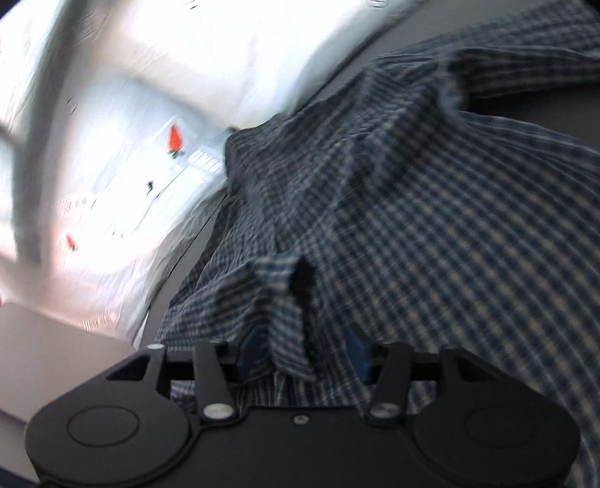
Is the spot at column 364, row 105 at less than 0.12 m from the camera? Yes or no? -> No.
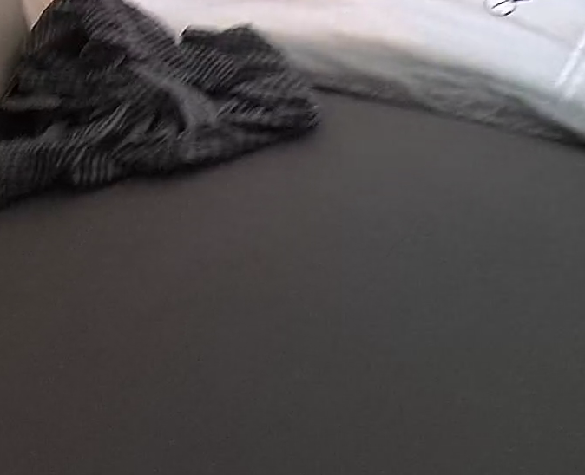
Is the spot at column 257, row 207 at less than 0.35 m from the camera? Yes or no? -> No.
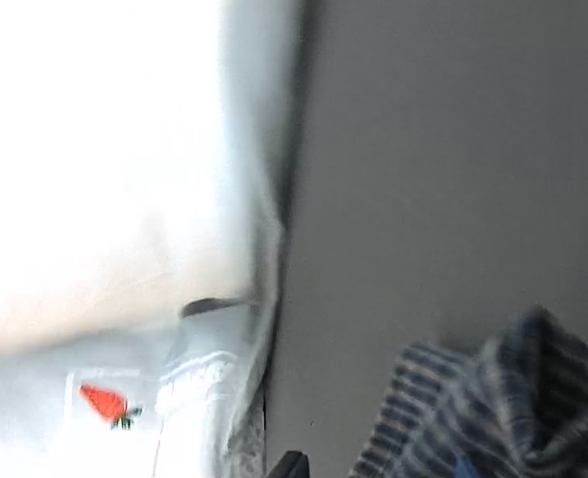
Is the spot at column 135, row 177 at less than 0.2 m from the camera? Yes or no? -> No.
